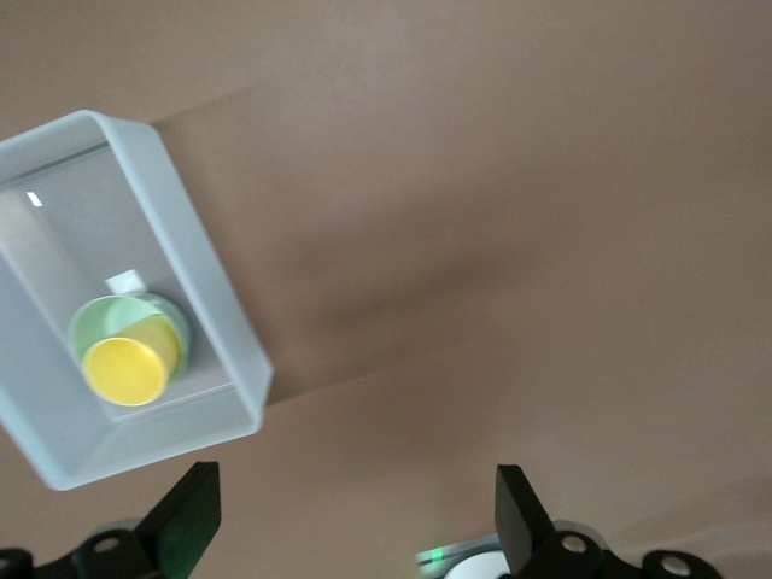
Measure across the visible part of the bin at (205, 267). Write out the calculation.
Physical size ~ 32.8 cm
Opposite edges: (53, 122), (156, 461)
Apparent size = sqrt((156 - 53)**2 + (461 - 122)**2) = 354 px
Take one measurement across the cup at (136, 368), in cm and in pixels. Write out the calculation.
Physical size ~ 7.4 cm
Opposite edges: (119, 333), (152, 399)
Apparent size = sqrt((152 - 119)**2 + (399 - 333)**2) = 74 px
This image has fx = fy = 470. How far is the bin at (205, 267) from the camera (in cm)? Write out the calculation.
Depth = focal length * physical size / apparent size = 470 * 32.8 / 354 = 43.5 cm
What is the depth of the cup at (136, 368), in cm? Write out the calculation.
Depth = focal length * physical size / apparent size = 470 * 7.4 / 74 = 47.0 cm
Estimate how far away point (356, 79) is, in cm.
45.2
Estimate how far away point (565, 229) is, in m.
0.504
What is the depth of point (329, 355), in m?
0.554
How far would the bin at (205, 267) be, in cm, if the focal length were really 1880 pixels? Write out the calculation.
Depth = focal length * physical size / apparent size = 1880 * 32.8 / 354 = 174.2 cm
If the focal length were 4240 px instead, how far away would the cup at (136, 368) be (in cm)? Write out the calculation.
Depth = focal length * physical size / apparent size = 4240 * 7.4 / 74 = 424.0 cm
